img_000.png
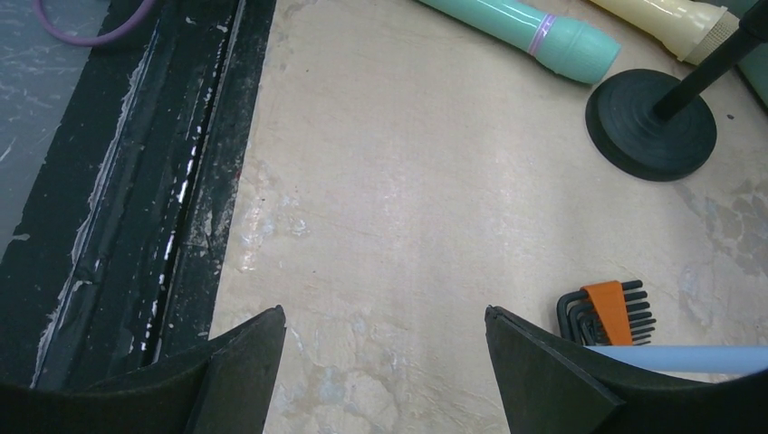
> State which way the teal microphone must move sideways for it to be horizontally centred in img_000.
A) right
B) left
B
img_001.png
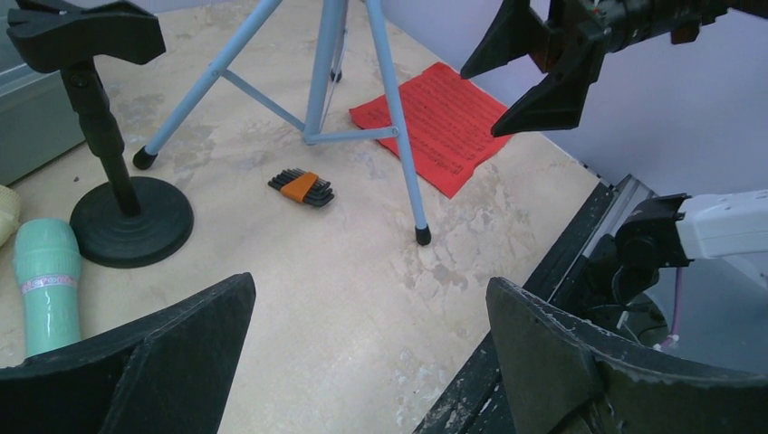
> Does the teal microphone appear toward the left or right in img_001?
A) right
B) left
B
